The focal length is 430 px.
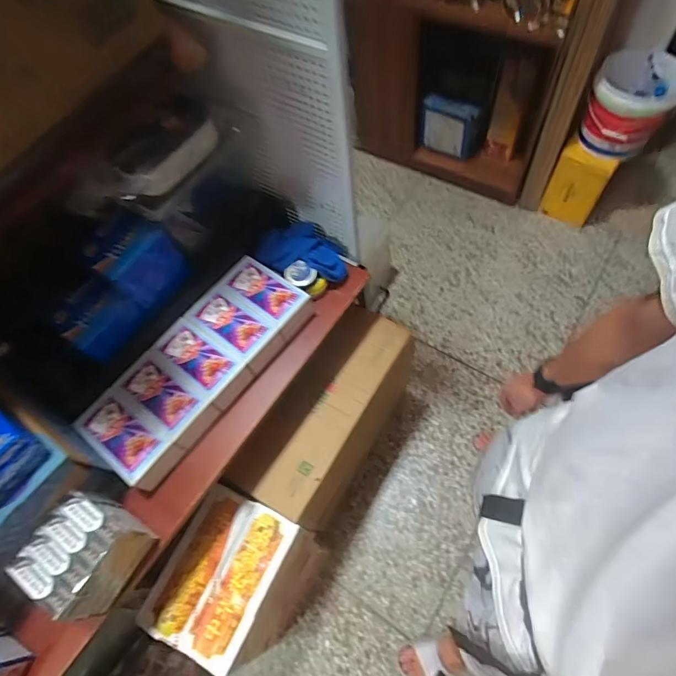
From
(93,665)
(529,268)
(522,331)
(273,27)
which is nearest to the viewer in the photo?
(273,27)

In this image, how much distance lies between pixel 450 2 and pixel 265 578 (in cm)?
202.0

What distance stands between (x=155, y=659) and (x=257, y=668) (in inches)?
11.98

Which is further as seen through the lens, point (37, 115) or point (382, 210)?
point (382, 210)

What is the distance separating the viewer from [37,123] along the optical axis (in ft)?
1.820

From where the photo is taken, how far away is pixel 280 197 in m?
1.033

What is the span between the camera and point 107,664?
1.110 metres

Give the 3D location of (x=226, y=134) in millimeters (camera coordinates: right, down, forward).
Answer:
(-225, -410, 869)

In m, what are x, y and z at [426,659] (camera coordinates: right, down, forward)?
(0.243, 0.883, 1.188)

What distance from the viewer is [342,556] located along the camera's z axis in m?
1.386

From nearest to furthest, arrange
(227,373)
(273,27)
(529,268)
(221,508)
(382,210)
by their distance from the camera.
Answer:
1. (273,27)
2. (227,373)
3. (221,508)
4. (529,268)
5. (382,210)

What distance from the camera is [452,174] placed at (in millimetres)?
2294

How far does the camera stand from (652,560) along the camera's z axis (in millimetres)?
280

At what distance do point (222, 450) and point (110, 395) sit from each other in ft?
0.812

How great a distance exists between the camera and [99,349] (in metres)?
0.845

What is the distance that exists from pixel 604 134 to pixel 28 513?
2159 mm

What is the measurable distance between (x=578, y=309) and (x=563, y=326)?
0.112 m

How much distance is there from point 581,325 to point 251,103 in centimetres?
147.8

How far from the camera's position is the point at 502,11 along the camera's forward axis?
1599mm

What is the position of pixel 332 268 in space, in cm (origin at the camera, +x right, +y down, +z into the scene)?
(-1.2, -16.0, 100.1)

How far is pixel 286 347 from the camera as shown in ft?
3.140

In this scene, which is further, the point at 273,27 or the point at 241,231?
the point at 241,231

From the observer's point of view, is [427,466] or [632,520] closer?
[632,520]
